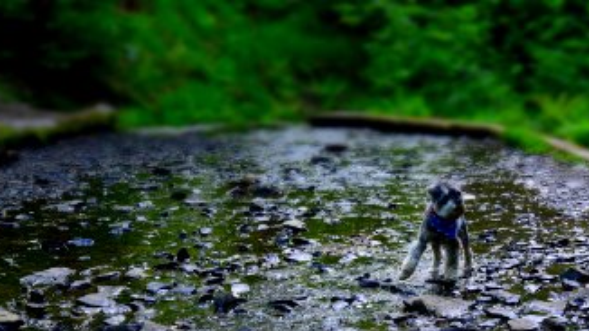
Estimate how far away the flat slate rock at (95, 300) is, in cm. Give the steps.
Endpoints: (76, 300), (113, 300)
Actual size ≈ 29.1 cm
Apparent size = 113 - 76 = 37 px
Focal length ≈ 800 px
Distance = focal length × actual size / apparent size = 800 × 29.1 / 37 = 629.2 cm
